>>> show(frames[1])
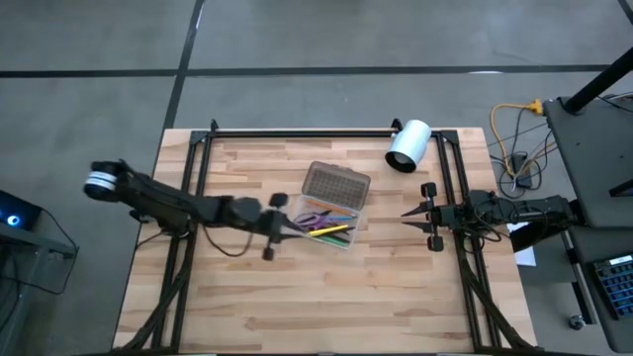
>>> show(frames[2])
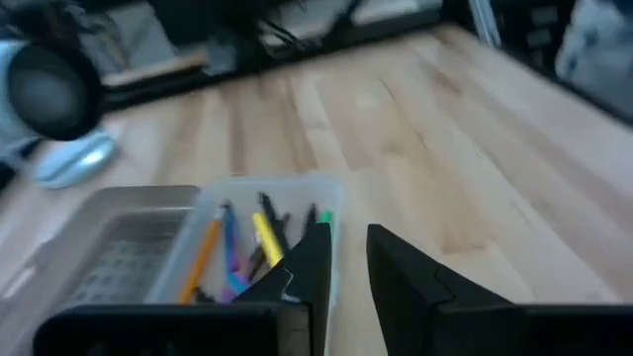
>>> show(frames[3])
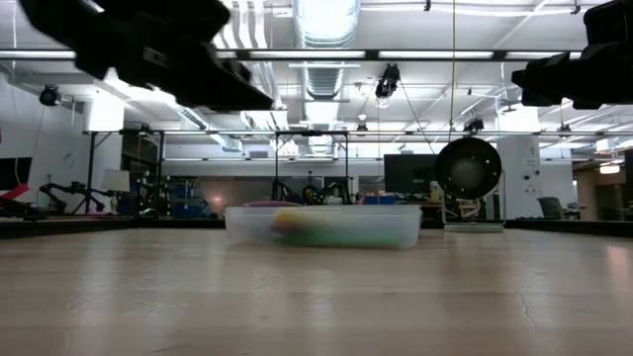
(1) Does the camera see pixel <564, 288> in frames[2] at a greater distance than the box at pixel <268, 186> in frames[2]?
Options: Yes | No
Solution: No
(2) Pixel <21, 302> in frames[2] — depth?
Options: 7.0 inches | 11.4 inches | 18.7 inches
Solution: 11.4 inches
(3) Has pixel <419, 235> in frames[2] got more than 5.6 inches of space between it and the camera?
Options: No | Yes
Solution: Yes
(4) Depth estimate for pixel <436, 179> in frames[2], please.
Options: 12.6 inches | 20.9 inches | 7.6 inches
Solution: 12.6 inches
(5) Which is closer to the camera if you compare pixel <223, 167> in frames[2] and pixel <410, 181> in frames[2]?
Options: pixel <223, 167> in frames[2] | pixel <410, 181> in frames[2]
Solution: pixel <410, 181> in frames[2]
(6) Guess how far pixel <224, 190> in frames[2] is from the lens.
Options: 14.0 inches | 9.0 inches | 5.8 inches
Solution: 14.0 inches
